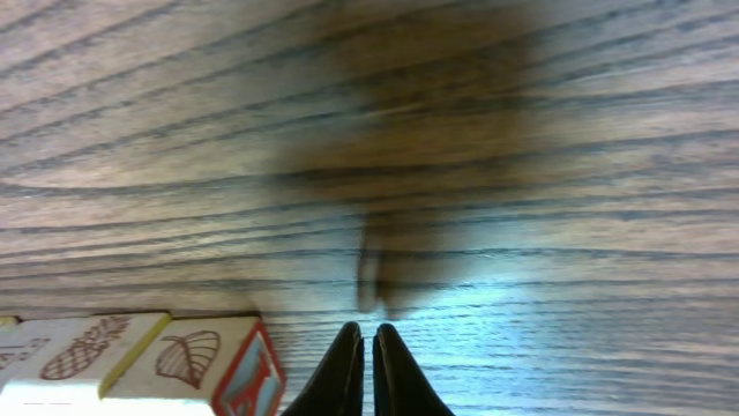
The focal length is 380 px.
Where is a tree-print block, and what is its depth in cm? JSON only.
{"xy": [206, 371], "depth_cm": 9.2}
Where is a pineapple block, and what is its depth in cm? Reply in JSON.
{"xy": [67, 379], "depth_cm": 9.4}
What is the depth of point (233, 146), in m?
0.089
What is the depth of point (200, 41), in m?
0.079
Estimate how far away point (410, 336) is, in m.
0.105
